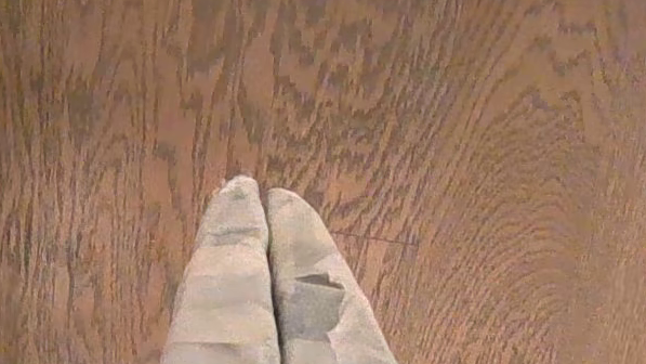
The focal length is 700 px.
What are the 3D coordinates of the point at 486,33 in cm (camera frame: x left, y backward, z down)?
(-12.2, -57.8, -11.3)

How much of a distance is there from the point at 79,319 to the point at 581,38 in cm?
45.3

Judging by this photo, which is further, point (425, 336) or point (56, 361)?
point (425, 336)

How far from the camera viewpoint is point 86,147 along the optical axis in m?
0.516

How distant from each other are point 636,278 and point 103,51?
0.474 metres

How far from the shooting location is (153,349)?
537mm

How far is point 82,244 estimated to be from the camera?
52.0 cm

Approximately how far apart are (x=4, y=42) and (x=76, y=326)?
0.227 meters

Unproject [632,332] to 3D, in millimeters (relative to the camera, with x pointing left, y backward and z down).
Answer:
(-256, -628, 128)

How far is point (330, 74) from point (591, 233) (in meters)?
0.254

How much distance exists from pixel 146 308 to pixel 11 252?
0.379 ft

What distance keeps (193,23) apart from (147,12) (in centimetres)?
3.5

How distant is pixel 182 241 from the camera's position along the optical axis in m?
0.535

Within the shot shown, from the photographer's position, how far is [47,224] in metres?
0.513

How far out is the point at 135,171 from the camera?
526 millimetres

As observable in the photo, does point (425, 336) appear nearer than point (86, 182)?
No

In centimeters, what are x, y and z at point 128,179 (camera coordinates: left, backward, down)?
(15.2, -52.5, -0.2)

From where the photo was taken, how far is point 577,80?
59.8 cm

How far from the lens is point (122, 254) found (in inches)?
20.75

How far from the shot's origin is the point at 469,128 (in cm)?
58.2

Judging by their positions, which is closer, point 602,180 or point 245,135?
point 245,135
